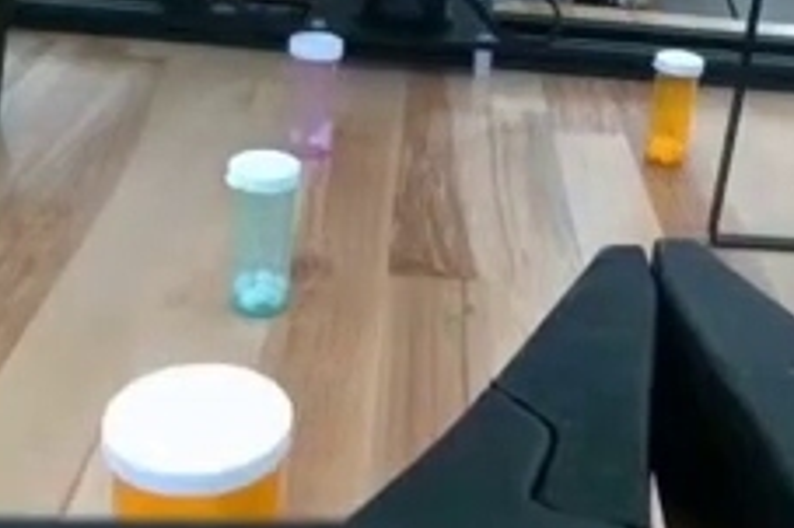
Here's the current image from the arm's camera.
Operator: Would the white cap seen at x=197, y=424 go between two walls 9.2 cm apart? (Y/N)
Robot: Y.
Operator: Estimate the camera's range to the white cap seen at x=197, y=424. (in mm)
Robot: 273 mm.
